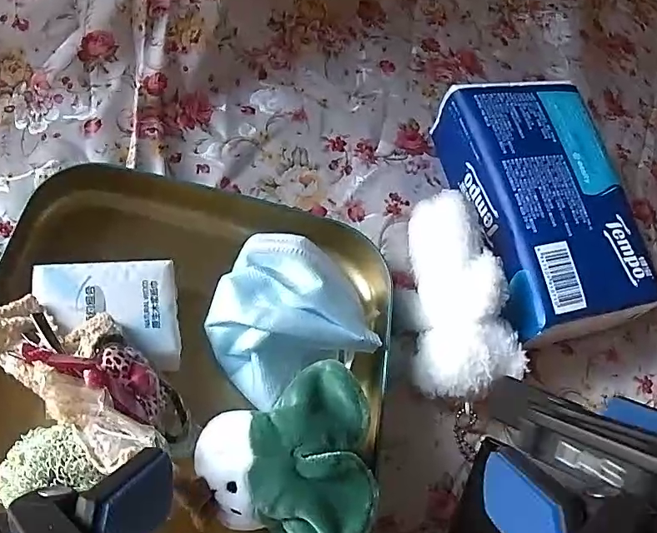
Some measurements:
> What distance is the small tissue packet near x=119, y=304 from the camera at in centimeters?
28.8cm.
> the depth at the white fluffy plush near x=453, y=313 in centimeters?
31.6cm.
> Let me know whether the gold metal tray near x=95, y=211 is farther from the camera than 50cm. Yes or no?
No.
> Figure out whether the light blue face mask near x=282, y=313 or the surface at x=201, y=59 is nearer the camera.
The light blue face mask near x=282, y=313.
> Figure out whether the surface at x=656, y=74 or the surface at x=94, y=240 is nearer the camera.
The surface at x=94, y=240.
